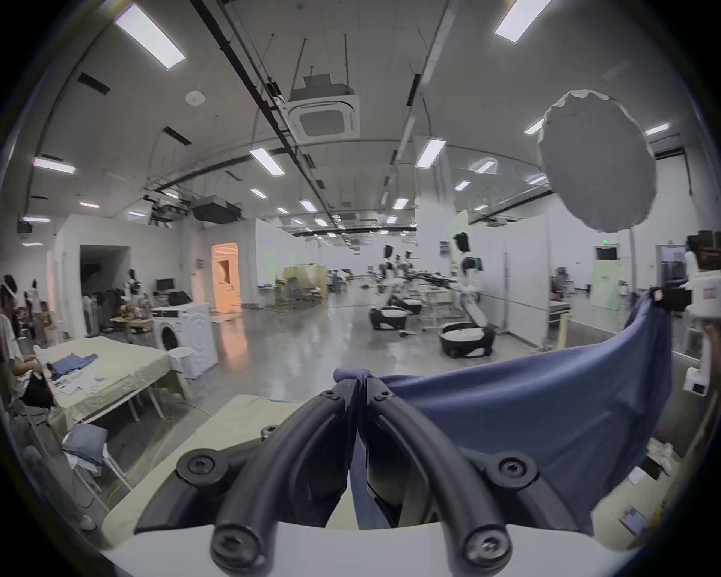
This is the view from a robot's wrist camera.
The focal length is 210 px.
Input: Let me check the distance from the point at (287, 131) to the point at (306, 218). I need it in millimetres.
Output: 5121 mm
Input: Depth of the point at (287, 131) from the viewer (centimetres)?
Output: 301.8 cm
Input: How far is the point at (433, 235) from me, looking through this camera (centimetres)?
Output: 591.8 cm
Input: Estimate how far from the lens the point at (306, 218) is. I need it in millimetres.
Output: 8070 mm
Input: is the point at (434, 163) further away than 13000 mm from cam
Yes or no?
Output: no
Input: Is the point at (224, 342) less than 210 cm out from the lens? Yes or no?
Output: no
